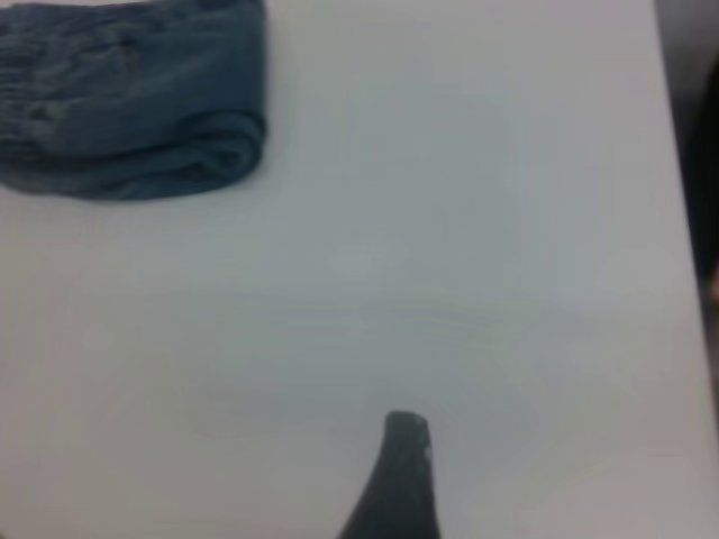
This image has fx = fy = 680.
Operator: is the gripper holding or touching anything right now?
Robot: No, nothing visible
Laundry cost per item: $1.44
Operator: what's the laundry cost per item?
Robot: The laundry cost is $1.44 per item.
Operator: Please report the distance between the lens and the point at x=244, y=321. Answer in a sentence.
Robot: The depth of the point at x=244, y=321 is 46cm.
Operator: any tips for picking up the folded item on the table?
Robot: Pinch through all the layers at a folded edge and lift slowly so it doesn't come unfolded.
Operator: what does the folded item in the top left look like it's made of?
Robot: It looks like denim or a similar woven fabric.
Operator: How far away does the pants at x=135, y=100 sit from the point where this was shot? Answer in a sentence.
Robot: Along the camera's viewing axis, the pants at x=135, y=100 is 53cm out.
